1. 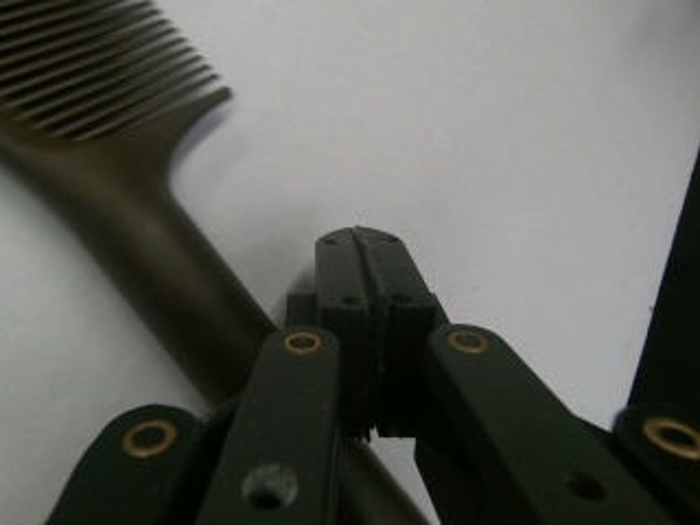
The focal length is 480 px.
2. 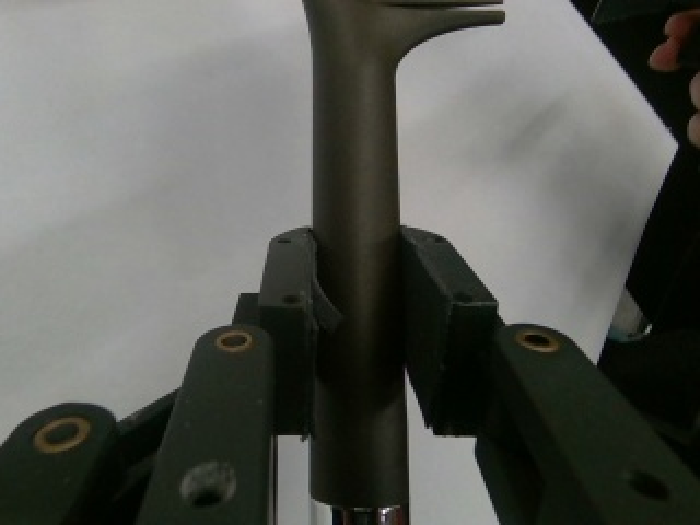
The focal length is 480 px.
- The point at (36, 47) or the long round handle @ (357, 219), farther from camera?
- That's the point at (36, 47).
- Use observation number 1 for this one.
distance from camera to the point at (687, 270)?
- Approximately 19.8 cm.
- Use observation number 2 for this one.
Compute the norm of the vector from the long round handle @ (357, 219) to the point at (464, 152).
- Roughly 20.8 cm.
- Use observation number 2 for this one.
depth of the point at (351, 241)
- I'd say 8.8 cm.
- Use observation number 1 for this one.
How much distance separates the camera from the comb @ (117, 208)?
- Roughly 8.4 cm from the viewpoint.
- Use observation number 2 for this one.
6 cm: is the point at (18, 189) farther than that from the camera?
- yes
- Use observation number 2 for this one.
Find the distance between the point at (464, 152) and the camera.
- Approximately 27.8 cm.
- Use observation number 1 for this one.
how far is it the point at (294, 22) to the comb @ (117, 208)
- 7.2 cm
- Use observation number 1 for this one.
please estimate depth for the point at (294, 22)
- It's 12.4 cm away.
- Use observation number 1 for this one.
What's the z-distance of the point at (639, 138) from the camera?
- Somewhere near 19.4 cm.
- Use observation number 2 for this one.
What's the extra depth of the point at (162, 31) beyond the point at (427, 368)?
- 10.4 cm behind.
